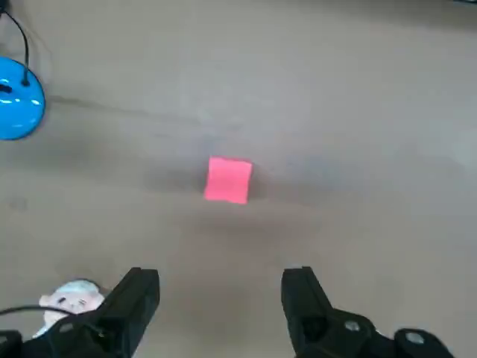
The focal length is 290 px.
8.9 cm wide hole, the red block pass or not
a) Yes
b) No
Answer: a
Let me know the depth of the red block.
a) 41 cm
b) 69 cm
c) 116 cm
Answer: a
